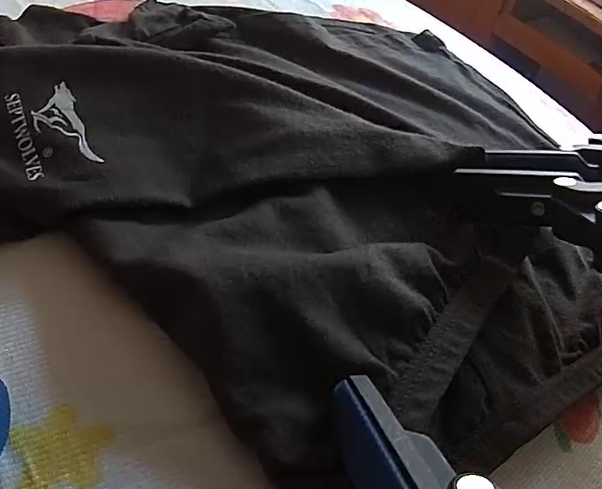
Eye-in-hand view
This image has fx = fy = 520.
- How far is pixel (x=369, y=425) from me, looking through this camera? A rough figure will do.
- 10 centimeters.
- Looking at this photo, what's the depth of pixel (x=410, y=397)? A rough figure will do.
- 14 centimeters.
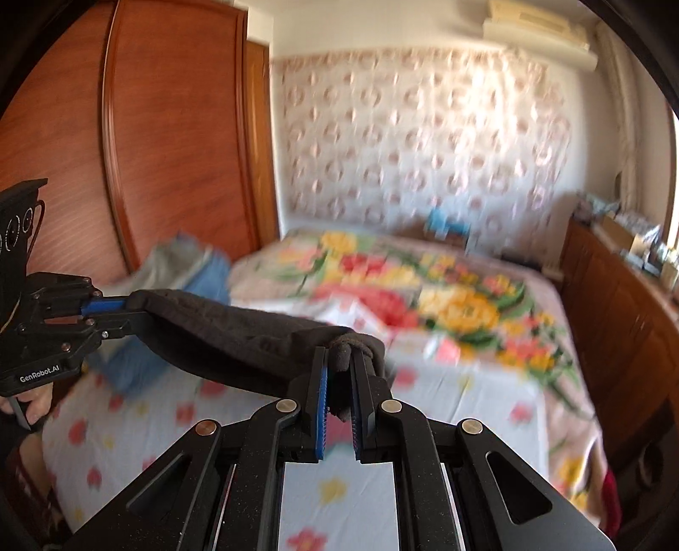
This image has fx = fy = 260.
- How far is pixel (x=351, y=200) from me, looking through this camera? A rough figure will do.
- 218 centimeters.
- Looking at this photo, what's the depth of pixel (x=501, y=145)? A rough figure will do.
- 148 centimeters.
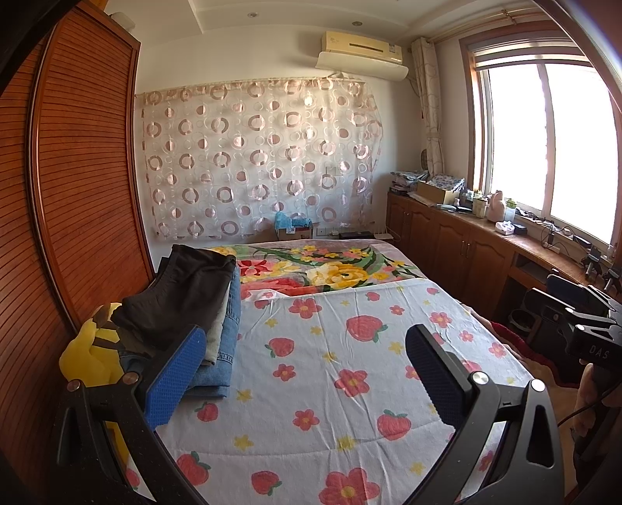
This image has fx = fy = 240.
- How far is pixel (x=301, y=225) from me, looking through this camera? A rough figure will do.
- 218 centimeters.
- Looking at this photo, what's the depth of pixel (x=313, y=161)? A rough figure will do.
- 208 centimeters.
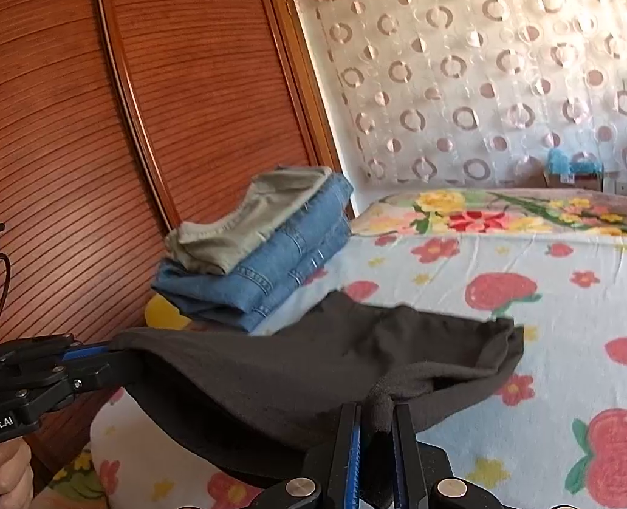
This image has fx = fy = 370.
- How far is pixel (x=110, y=88) from me, looking through this camera? A rough figure will do.
- 86 centimeters.
- Looking at this photo, what's the depth of pixel (x=367, y=195)? A rough figure will do.
- 270 centimeters.
